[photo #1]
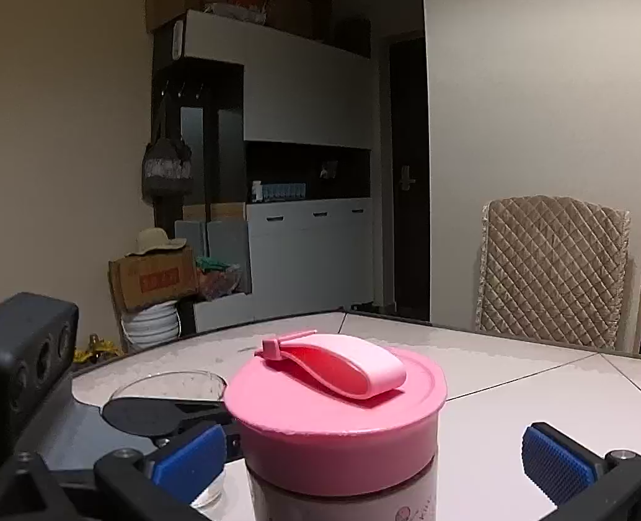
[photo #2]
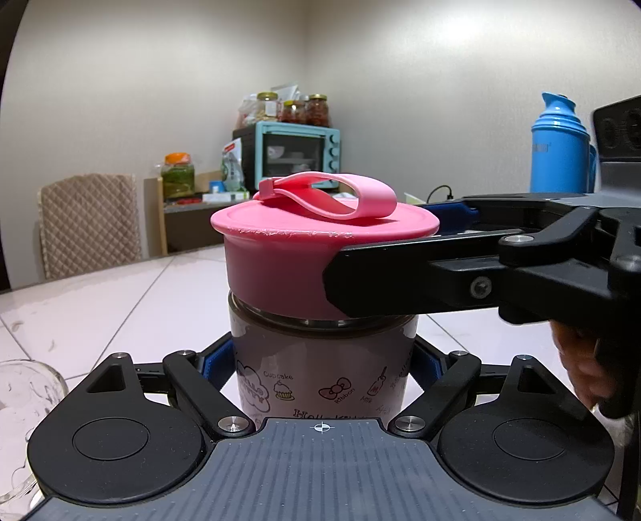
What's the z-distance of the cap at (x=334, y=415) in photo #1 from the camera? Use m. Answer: roughly 0.16 m
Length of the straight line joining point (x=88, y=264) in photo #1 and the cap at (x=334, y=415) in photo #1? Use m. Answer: roughly 2.36 m
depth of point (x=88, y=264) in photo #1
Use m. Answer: roughly 2.18 m
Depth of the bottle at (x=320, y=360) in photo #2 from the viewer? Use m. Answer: roughly 0.09 m
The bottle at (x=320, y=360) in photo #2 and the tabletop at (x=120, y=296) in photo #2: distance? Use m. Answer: roughly 0.39 m
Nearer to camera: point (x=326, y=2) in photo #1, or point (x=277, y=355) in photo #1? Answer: point (x=277, y=355) in photo #1
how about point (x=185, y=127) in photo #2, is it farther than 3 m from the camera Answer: no
